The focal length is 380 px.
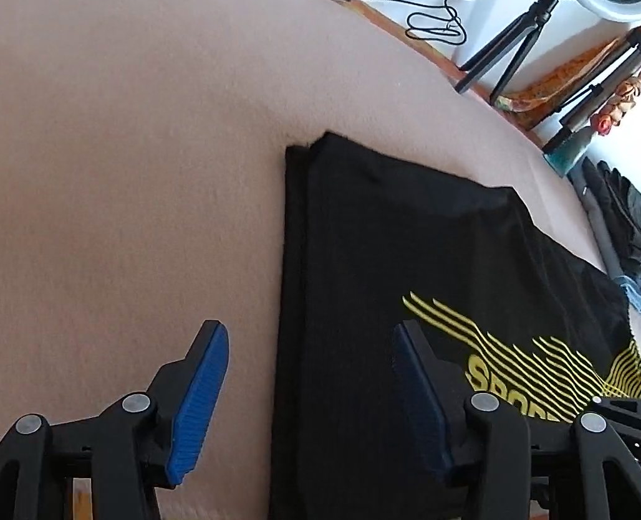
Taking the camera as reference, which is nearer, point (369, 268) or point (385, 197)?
point (369, 268)

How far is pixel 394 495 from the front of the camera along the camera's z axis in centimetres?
14.8

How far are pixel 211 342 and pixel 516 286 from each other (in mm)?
244

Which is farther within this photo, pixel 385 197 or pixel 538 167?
pixel 538 167

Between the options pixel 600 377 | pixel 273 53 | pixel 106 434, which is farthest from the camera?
pixel 600 377

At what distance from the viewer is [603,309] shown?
14.09 inches

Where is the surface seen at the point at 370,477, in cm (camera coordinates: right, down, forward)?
(2.2, 9.5, 14.6)

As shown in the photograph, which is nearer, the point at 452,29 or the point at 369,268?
the point at 369,268

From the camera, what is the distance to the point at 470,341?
21.8cm

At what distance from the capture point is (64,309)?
12.2 centimetres

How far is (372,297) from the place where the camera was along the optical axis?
0.20 meters

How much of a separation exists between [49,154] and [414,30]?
1.788 feet

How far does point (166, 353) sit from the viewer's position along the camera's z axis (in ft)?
0.45

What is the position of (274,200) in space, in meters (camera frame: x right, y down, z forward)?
(-0.024, -0.031, 0.199)

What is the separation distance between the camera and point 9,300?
11.0 centimetres

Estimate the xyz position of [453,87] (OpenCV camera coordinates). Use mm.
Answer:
(179, -227, 453)

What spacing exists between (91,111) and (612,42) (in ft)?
2.26

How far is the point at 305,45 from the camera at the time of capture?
302 mm

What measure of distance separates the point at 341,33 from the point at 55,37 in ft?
0.93

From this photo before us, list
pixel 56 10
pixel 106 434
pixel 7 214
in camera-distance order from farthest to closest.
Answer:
pixel 56 10 > pixel 7 214 > pixel 106 434

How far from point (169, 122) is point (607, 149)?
2.637 ft

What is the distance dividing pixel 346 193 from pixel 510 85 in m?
0.52

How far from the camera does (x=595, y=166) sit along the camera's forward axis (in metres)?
0.64
